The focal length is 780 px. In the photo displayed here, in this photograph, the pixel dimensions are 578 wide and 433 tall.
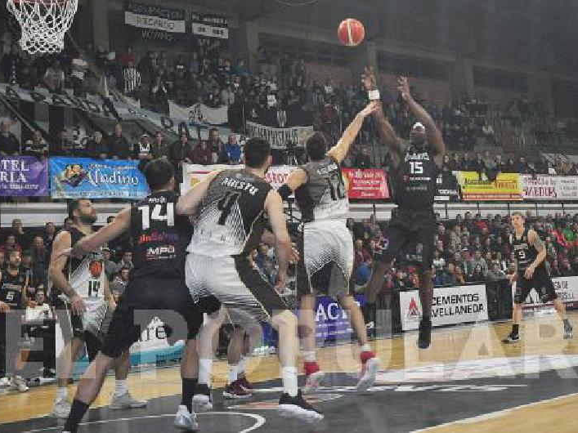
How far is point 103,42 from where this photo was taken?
22.5 metres

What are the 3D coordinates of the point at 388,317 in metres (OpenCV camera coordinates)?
(2.12, 2.15, 16.60)

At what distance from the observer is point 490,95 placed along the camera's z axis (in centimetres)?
3372

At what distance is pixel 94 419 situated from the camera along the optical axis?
7284 millimetres

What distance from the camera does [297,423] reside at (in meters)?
6.30

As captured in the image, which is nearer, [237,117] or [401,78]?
[401,78]

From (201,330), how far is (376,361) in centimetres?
186

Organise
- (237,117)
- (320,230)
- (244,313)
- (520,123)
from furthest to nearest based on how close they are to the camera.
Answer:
1. (520,123)
2. (237,117)
3. (320,230)
4. (244,313)

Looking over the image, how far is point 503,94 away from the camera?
113ft

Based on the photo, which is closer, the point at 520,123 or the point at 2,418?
the point at 2,418

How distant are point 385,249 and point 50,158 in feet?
28.2

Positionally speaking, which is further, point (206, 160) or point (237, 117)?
point (237, 117)

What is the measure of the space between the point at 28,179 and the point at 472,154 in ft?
56.8

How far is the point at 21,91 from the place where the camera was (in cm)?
1655

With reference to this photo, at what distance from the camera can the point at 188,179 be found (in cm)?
1640

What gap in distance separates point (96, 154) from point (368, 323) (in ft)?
21.9

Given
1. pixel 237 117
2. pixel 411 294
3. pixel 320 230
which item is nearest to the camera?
pixel 320 230

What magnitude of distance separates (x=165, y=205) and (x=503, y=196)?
19.2 m

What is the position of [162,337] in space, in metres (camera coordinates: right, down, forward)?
(-2.13, 2.04, 13.13)

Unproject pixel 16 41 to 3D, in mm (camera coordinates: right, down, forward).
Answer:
(-6284, -4048, 18039)

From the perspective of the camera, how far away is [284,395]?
232 inches

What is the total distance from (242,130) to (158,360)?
923 centimetres

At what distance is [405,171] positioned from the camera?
8722 mm
